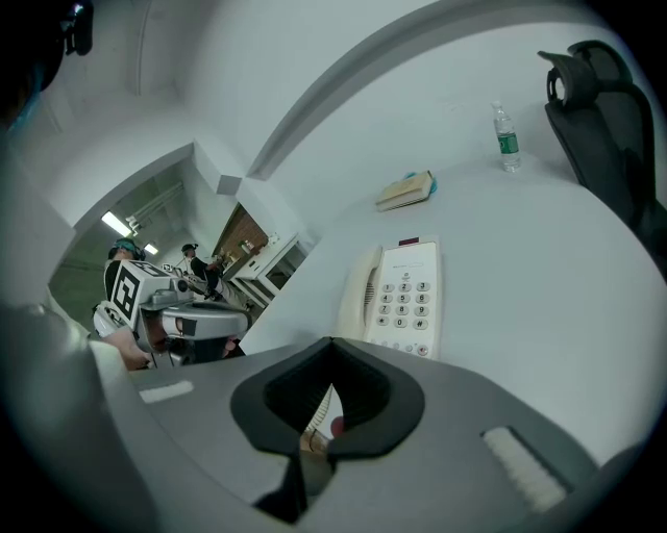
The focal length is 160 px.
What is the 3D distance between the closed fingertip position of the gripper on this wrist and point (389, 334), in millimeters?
143

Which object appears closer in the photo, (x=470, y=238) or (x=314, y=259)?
(x=470, y=238)

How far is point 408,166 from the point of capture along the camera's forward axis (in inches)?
30.72

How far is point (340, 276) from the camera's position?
0.48 m

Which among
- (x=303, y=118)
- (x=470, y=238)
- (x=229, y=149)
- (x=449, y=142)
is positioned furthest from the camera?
(x=229, y=149)

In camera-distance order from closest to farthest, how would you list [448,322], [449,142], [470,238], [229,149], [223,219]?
[448,322] < [470,238] < [449,142] < [229,149] < [223,219]

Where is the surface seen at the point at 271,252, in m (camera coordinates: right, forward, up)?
(-0.584, 1.400, 0.104)

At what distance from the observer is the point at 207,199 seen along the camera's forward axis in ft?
7.12

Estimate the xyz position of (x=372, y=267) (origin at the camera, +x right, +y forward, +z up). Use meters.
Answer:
(0.069, 0.281, -0.006)

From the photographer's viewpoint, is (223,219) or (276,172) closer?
(276,172)

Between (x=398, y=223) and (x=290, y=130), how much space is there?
1.12 meters

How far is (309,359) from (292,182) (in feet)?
4.92

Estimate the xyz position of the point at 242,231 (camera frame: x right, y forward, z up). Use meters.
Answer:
(-1.570, 2.437, 0.547)

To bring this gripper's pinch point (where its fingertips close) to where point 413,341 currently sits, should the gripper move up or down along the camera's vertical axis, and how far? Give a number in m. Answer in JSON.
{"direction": "down", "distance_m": 0.051}

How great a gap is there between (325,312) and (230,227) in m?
2.92

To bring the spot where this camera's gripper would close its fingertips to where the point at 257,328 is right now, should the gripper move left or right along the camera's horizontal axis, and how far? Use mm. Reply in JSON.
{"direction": "left", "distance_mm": 270}

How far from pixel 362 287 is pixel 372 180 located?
92.8cm

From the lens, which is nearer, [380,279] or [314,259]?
[380,279]

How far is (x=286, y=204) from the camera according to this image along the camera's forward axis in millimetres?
1553

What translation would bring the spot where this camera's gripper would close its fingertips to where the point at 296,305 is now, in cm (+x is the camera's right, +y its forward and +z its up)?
(-11.7, 39.0, -8.4)

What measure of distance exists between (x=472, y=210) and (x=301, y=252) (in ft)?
5.19

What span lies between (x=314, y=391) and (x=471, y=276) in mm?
306

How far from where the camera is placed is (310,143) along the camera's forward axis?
970 millimetres

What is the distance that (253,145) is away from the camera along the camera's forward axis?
102.2 cm

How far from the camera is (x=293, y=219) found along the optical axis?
160.5cm

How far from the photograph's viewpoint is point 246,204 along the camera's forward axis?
1.58m

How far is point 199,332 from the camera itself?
114 mm
